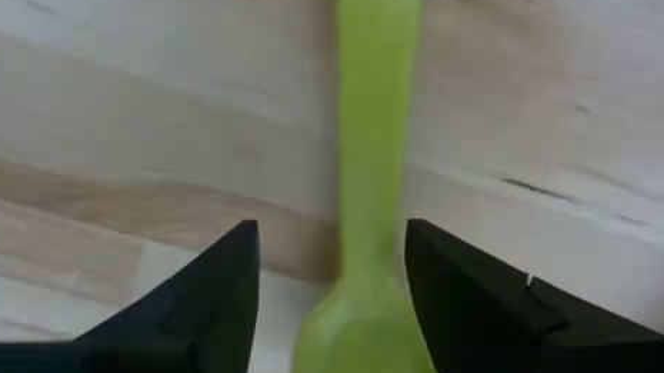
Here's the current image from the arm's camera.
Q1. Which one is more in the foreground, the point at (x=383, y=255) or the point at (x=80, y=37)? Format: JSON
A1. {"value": "point at (x=80, y=37)"}

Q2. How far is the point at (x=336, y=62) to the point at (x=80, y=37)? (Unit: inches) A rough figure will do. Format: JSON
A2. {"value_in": 2}

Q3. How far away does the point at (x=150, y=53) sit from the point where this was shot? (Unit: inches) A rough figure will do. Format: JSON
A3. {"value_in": 4}

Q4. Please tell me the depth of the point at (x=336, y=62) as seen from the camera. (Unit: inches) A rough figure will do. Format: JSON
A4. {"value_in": 4}

